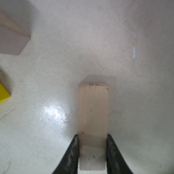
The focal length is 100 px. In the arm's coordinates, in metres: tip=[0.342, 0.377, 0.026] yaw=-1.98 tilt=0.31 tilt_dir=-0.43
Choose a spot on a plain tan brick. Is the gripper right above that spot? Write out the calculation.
Plain tan brick: at (93, 108)
Spot straight below the gripper: (92, 141)
Gap right in the image: about 0.002 m
Gap up in the image: about 0.035 m
Image right, in the arm's axes = (cos(yaw), sin(yaw)) = (cos(-1.98), sin(-1.98)) = (-0.398, -0.917)
Image up, in the arm's axes = (-sin(yaw), cos(yaw)) = (0.917, -0.398)
Move = gap right * image right + gap up * image up = 0.002 * (-0.398, -0.917) + 0.035 * (0.917, -0.398) = (0.031, -0.016) m
Goal = tip + move = (0.342, 0.377) + (0.031, -0.016) = (0.373, 0.361) m
Distance to move = sqrt(0.031^2 + (-0.016)^2) = 0.035 m
Lined up (within 0.02 m)? 0.035 >= 0.02, so no
